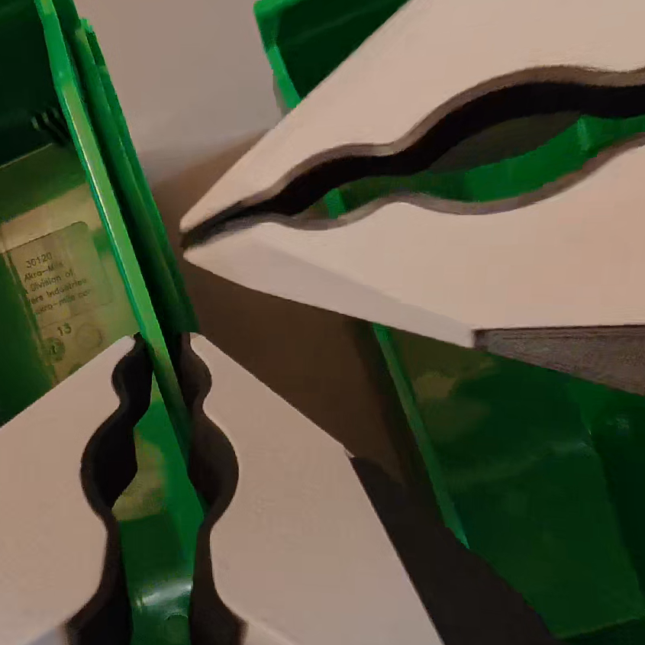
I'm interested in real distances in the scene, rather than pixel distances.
direct distance the spot at pixel (610, 56)–the spot at pixel (532, 569)	260 millimetres
depth of the spot at pixel (112, 136)	145 millimetres
distance from the spot at pixel (572, 359) to the spot at pixel (66, 246)	191 millimetres
the spot at pixel (572, 359) distance from viewpoint	103 millimetres
the spot at pixel (66, 246) rearward offset from the spot at pixel (610, 56)	129 millimetres
farthest of the spot at pixel (633, 182) and the spot at pixel (532, 569)	the spot at pixel (532, 569)
distance camera to the spot at pixel (593, 269)	102 millimetres
